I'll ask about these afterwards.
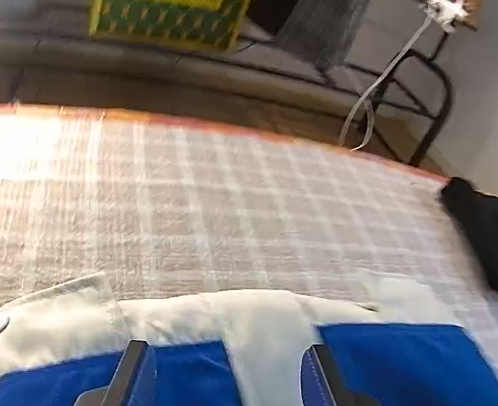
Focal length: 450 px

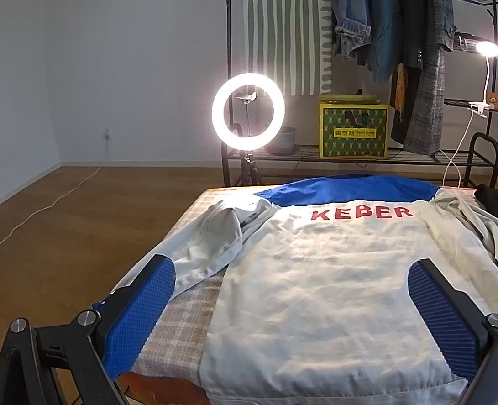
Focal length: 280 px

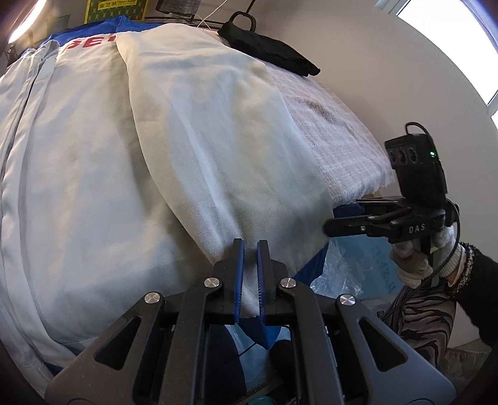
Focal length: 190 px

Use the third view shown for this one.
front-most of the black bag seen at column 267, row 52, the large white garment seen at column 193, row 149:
the large white garment
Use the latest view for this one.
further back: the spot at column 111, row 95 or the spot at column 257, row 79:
the spot at column 257, row 79
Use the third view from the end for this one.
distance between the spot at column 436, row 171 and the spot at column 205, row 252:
158.8cm
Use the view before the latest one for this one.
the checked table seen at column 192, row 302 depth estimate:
54.5cm
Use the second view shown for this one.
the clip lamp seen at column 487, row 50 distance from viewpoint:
81.9cm
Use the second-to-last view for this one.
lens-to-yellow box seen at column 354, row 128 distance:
127.8cm
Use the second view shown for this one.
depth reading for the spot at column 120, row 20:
158.4cm
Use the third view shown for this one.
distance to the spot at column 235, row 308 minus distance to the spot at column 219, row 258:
-4.4cm
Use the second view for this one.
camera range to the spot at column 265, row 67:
128.3cm
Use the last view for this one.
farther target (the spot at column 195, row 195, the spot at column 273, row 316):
the spot at column 195, row 195
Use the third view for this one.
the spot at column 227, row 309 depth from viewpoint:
6.3cm
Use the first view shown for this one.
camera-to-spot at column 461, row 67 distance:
168.3cm
